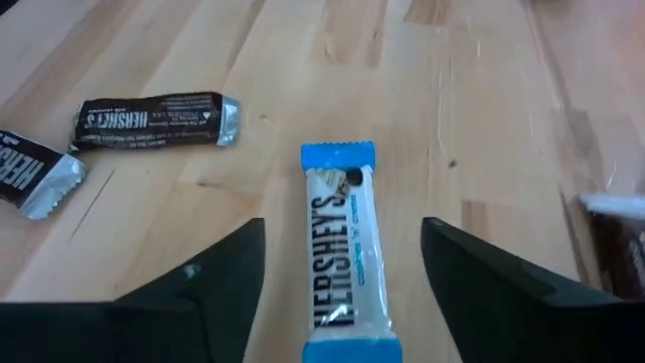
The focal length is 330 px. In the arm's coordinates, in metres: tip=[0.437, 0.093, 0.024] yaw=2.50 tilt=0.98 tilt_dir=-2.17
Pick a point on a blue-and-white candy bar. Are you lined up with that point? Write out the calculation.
Blue-and-white candy bar: pixel (346, 272)
Going straight down, the gripper lands at: (352, 256)
Offset right in the image ~ -0.003 m
Offset up in the image ~ -0.006 m
Image right, in the arm's axes = (cos(yaw), sin(yaw)) = (cos(2.50), sin(2.50)) = (-0.801, 0.598)
Image up, in the arm's axes = (-sin(yaw), cos(yaw)) = (-0.598, -0.801)
Move = offset right * image right + offset up * image up = -0.003 * (-0.801, 0.598) + (-0.006) * (-0.598, -0.801) = (0.006, 0.003) m
Target = tip + move = (0.437, 0.093) + (0.006, 0.003) = (0.443, 0.096) m
Length of the move = sqrt(0.006**2 + 0.003**2) = 0.007 m
Lined up (within 0.02 m)? 0.007 < 0.02, so yes
